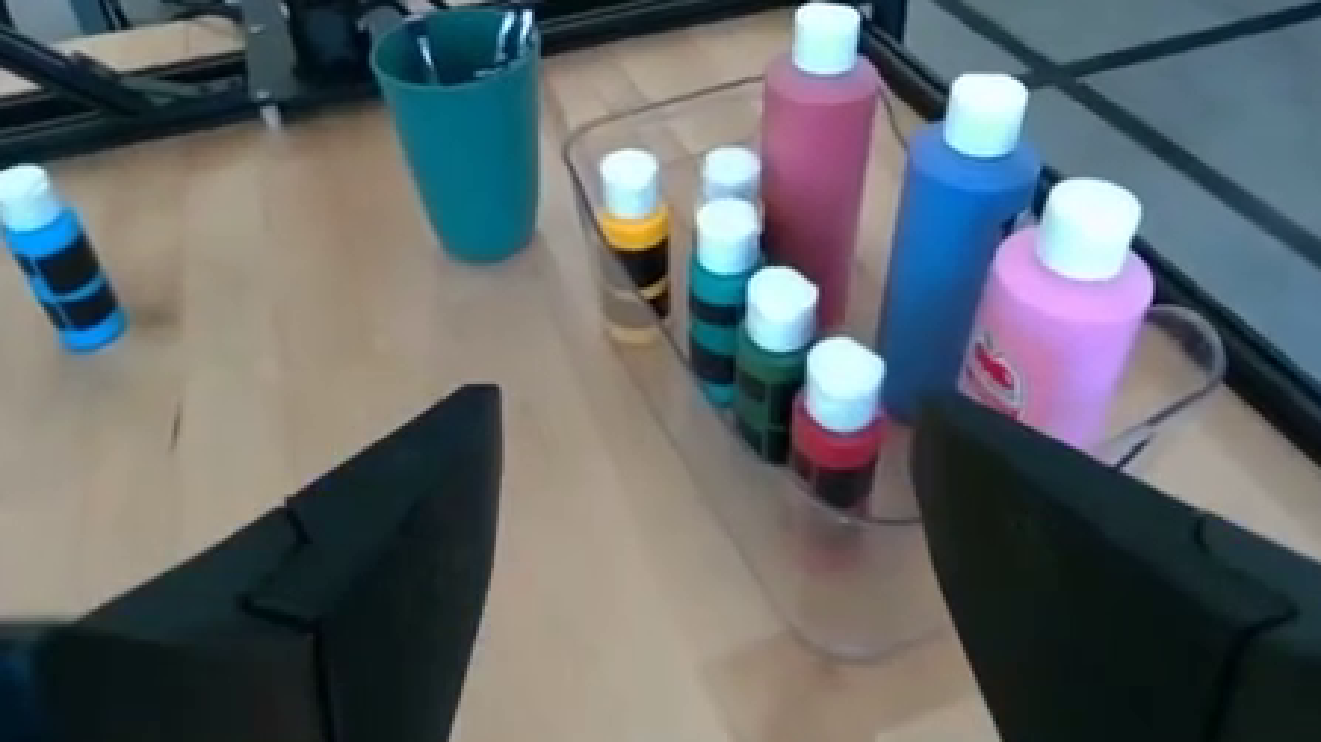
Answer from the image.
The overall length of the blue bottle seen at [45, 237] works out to 10.3cm.
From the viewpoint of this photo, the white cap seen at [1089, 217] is 29.6cm away.
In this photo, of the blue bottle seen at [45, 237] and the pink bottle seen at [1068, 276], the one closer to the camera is the pink bottle.
